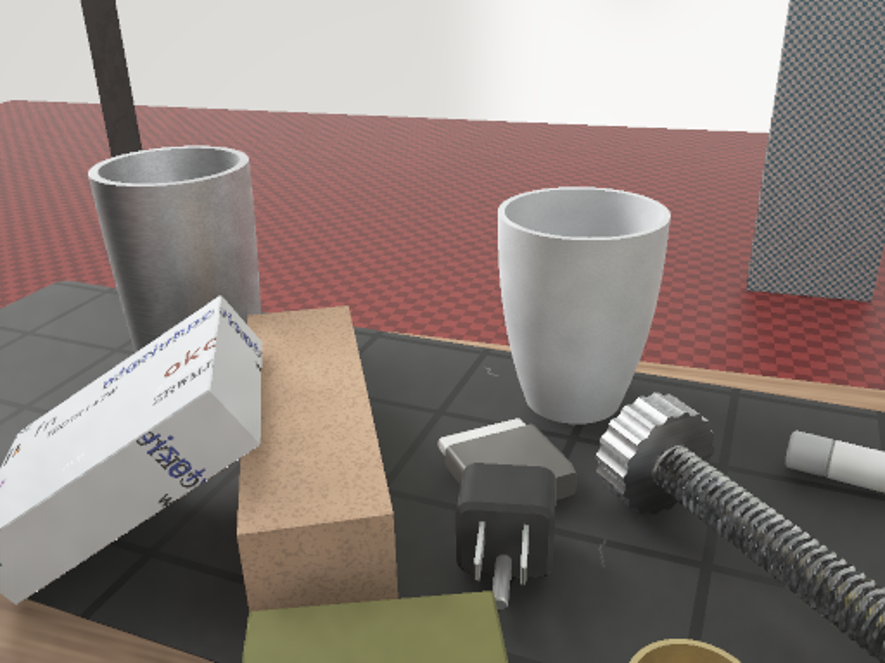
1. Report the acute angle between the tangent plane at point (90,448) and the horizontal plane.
31°.
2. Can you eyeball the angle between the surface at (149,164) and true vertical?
1°.
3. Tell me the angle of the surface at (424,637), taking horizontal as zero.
0°.
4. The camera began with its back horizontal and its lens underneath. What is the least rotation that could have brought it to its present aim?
64°.
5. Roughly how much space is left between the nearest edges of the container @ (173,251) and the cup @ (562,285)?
0.11 metres.
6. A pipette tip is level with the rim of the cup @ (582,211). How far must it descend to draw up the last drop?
0.08 metres.
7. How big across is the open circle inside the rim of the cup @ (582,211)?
0.06 metres.
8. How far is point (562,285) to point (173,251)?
0.16 metres.
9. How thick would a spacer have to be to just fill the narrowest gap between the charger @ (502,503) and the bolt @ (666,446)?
0.02 metres.
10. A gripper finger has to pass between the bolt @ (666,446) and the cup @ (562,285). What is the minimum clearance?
0.03 metres.
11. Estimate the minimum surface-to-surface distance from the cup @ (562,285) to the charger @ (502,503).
0.06 metres.
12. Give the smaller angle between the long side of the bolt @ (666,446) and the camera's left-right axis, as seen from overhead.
63°.
